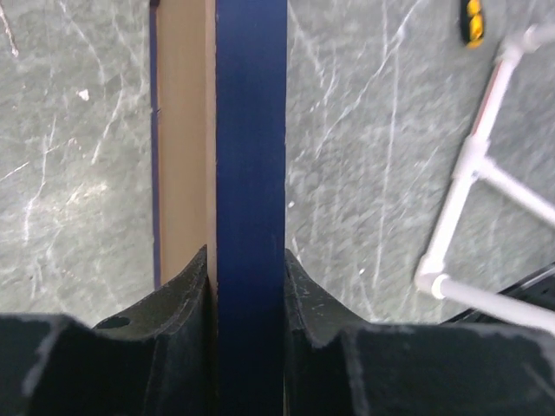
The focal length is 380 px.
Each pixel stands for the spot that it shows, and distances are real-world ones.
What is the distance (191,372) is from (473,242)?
0.61 metres

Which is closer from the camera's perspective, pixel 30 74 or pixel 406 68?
pixel 30 74

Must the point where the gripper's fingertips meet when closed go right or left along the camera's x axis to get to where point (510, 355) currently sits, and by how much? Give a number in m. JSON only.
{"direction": "right", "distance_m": 0.030}

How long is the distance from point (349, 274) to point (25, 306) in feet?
1.24

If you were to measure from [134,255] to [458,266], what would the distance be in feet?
1.56

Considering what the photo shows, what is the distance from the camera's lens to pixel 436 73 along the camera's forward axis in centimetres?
54.0

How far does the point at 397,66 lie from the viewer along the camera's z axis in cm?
51.4

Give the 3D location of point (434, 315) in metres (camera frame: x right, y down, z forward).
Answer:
(0.240, 0.165, 0.575)

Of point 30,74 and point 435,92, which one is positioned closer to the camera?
point 30,74

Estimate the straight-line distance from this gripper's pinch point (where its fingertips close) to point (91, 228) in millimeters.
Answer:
299

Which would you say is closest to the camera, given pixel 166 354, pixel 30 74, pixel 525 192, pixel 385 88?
pixel 166 354

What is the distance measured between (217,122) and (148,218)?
341 millimetres

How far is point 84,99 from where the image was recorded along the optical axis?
1.224 feet

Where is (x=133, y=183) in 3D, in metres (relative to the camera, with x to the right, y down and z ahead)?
(-0.155, -0.026, 0.397)

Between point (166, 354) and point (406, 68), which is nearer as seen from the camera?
point (166, 354)

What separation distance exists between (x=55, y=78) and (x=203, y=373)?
37.2 cm

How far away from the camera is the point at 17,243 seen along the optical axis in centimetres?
36.0

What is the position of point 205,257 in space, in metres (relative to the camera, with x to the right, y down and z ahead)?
(-0.025, 0.017, 0.126)

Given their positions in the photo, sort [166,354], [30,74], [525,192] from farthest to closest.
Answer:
[525,192]
[30,74]
[166,354]

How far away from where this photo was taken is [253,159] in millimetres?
95

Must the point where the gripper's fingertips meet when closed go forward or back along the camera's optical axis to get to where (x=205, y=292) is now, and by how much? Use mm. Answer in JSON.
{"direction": "back", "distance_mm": 48}

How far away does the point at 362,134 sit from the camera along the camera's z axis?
1.639 ft

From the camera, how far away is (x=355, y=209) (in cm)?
50.6

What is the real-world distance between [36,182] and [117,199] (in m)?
0.08

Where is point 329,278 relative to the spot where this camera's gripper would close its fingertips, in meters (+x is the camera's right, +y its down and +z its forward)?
(0.079, 0.075, 0.350)

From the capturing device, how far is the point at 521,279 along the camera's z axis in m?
0.64

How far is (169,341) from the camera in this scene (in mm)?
64
